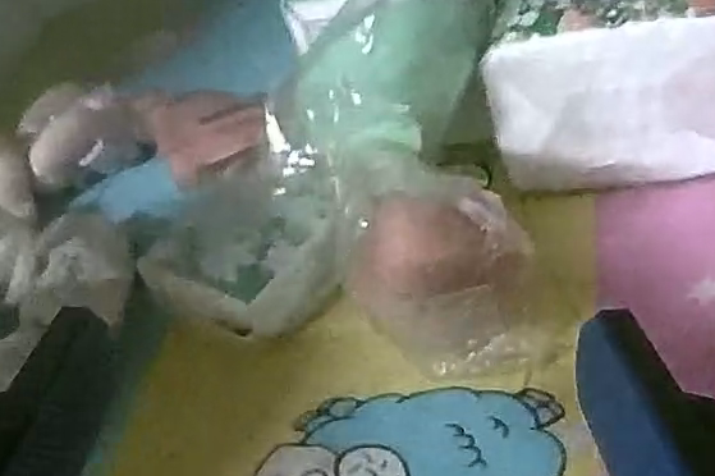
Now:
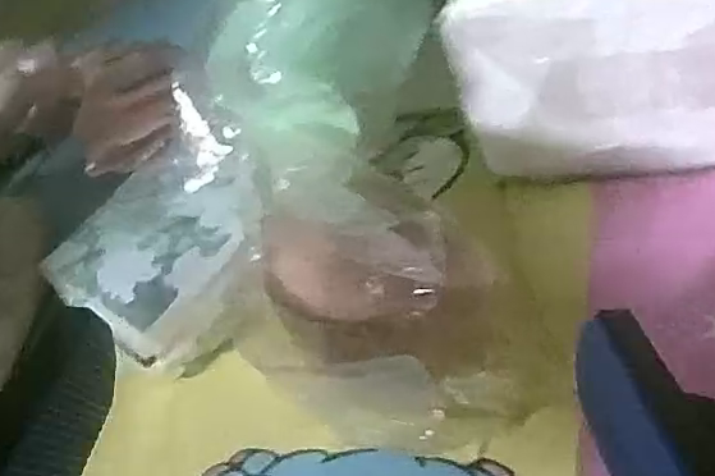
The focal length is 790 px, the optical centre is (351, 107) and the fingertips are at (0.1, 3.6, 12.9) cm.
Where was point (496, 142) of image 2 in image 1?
[520, 162]
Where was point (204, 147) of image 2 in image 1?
[288, 162]
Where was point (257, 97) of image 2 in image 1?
[347, 117]
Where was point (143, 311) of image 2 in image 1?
[244, 290]
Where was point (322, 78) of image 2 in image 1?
[401, 102]
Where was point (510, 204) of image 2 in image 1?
[530, 208]
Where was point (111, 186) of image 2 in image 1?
[201, 196]
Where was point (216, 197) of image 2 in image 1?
[299, 203]
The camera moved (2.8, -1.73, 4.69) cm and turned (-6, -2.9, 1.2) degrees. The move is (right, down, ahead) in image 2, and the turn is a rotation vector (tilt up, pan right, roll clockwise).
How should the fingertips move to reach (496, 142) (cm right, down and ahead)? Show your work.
Same point in image 1: (520, 162)
Lens distortion: small
Corrected for the turn = (520, 162) rotated by (6, 2.9, -1.2) degrees = (562, 75)
Shift in y = 75 - 142 = -67 px
Pixels from centre = 75 - 107 = -32 px
Depth = (focal length * move down - pixels from centre * move ahead) / shift = (790 * (-1.73) - (-32) * 4.69) / (-67) = (-1366.7 - (-150.08)) / (-67) = -1216.62 / (-67) = 18.2 cm
Right of the camera = (x - centre x) * depth / focal length = (496 - 351) * 18.2 / 790 = 3.3 cm
Down from the camera = (y - centre y) * depth / focal length = (142 - 107) * 18.2 / 790 = 0.8 cm
Offset = (right, down, depth) - fingertips = (3.3, 0.8, 18.2) - (0.1, 3.6, 12.9) = (3.2, -2.8, 5.3) cm
If I closed now, would that point be between the fingertips? no
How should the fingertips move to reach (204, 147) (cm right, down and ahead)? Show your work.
Same point in image 1: (288, 162)
Lens distortion: small
Corrected for the turn = (288, 162) rotated by (6, 2.9, -1.2) degrees = (329, 80)
Shift in x = 329 - 204 = 125 px
Pixels from centre = 329 - 351 = -22 px
Depth = (focal length * move right - pixels from centre * move ahead) / shift = (790 * 2.8 - (-22) * 4.69) / 125 = (2212 - (-103.18)) / 125 = 2315.18 / 125 = 18.5 cm
Right of the camera = (x - centre x) * depth / focal length = (204 - 351) * 18.5 / 790 = -3.4 cm
Down from the camera = (y - centre y) * depth / focal length = (147 - 107) * 18.5 / 790 = 0.9 cm
Offset = (right, down, depth) - fingertips = (-3.4, 0.9, 18.5) - (0.1, 3.6, 12.9) = (-3.5, -2.7, 5.6) cm
If I closed now, would that point be between the fingertips? no
